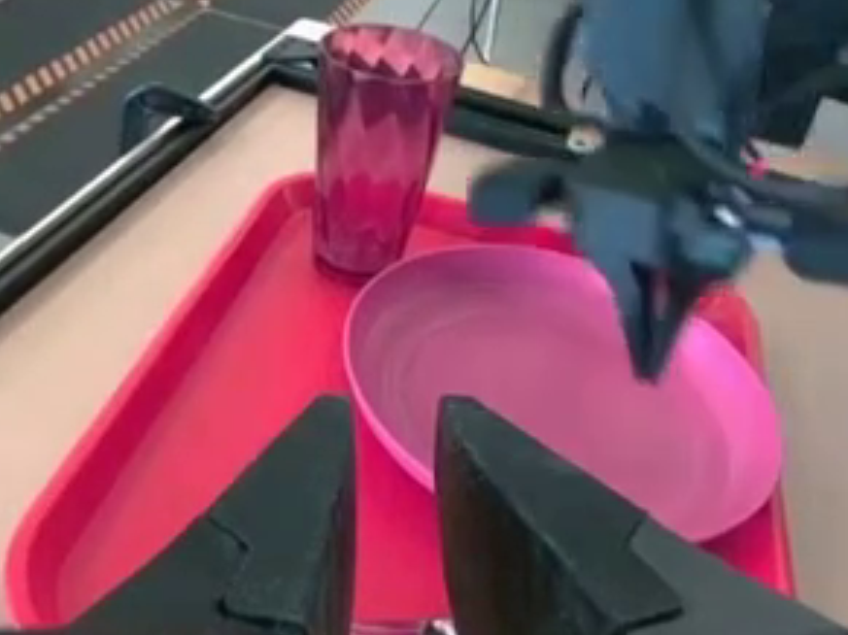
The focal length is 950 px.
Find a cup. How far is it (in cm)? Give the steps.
Pixel: (391, 68)
Opposite edges: (320, 147), (433, 155)
Apparent size = √((433 − 320)² + (155 − 147)²) = 113 px
Physical size ≈ 7.3 cm
Depth = focal length × physical size ÷ apparent size = 950 × 7.3 ÷ 113 = 61.4 cm
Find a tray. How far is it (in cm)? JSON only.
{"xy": [240, 362], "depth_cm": 58.3}
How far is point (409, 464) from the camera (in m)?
0.499
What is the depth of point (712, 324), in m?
0.670
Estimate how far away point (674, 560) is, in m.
0.067
